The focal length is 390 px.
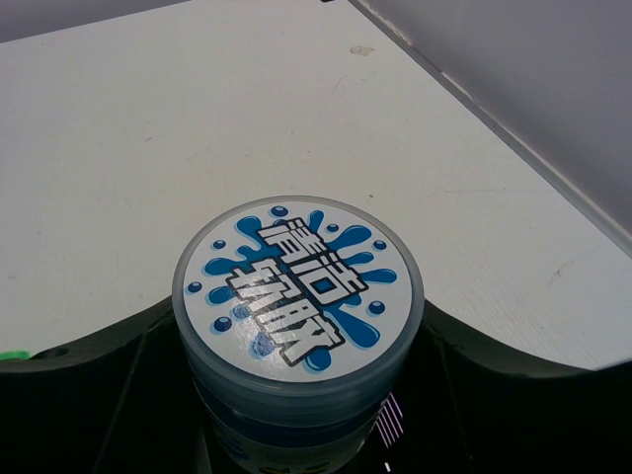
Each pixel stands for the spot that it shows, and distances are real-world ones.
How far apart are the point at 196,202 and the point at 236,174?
5.2cm

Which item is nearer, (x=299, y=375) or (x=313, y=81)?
(x=299, y=375)

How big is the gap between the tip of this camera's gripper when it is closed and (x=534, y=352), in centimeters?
22.7

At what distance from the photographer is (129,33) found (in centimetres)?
57.8

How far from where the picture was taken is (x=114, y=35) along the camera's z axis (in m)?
0.58

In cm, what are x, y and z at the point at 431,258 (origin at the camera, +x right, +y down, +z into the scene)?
(9.9, 1.3, 33.5)

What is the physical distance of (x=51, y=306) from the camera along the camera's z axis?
31.8 centimetres

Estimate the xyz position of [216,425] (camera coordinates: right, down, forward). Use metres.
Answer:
(-0.026, 0.047, 0.099)

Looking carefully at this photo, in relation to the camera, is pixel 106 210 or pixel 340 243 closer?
pixel 340 243

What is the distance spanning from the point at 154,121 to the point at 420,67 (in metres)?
0.34

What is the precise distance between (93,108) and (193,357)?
19.71 inches

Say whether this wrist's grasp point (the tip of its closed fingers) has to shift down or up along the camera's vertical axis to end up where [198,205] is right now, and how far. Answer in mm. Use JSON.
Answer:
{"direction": "up", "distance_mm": 53}

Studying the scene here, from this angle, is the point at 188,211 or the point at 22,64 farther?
the point at 22,64

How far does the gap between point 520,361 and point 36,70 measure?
67.3 centimetres

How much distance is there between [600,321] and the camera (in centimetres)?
29.8

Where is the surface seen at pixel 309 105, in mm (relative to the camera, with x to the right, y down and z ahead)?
(-8, -165, 462)

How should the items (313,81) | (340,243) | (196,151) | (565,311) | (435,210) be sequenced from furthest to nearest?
(313,81)
(196,151)
(435,210)
(565,311)
(340,243)

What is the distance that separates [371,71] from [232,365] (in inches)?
19.56

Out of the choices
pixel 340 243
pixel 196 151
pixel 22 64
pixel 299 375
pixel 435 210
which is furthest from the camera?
pixel 22 64

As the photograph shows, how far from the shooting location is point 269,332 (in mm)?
84

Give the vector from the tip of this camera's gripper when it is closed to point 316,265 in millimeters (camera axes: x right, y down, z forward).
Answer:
(6, -11, -51)

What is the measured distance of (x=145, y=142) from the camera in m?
0.43

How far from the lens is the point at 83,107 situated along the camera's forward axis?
47.5 centimetres

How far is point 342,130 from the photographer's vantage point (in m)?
0.43

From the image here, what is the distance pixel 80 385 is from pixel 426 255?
0.997 ft

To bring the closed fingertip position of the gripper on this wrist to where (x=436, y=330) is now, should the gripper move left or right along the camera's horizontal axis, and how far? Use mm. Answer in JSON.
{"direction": "right", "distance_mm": 36}

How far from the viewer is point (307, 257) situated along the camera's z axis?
3.96 inches
